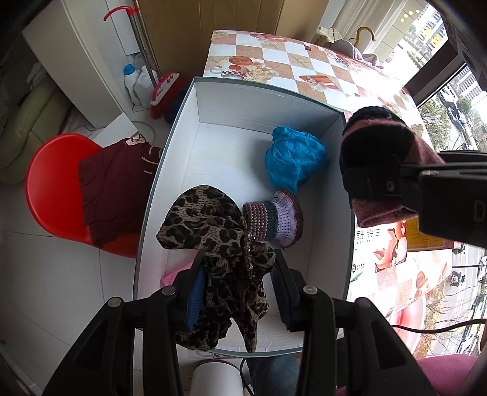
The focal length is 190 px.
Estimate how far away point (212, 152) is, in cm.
27.2
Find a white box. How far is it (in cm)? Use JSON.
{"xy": [220, 136], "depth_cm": 27.9}
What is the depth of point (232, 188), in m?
0.26
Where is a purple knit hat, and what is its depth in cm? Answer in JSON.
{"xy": [278, 217], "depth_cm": 21.4}
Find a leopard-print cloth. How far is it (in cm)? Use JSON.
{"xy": [203, 220], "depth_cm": 10.1}
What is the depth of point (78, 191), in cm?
42.3
